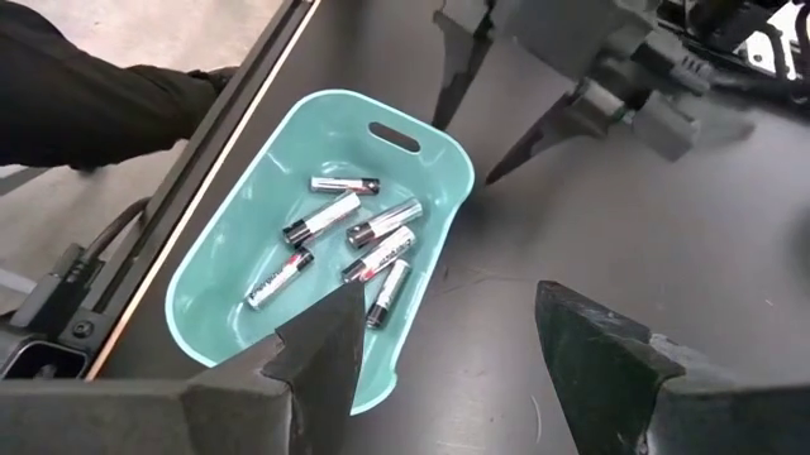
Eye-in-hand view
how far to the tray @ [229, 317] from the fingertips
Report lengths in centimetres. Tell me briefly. approx 14.5 cm
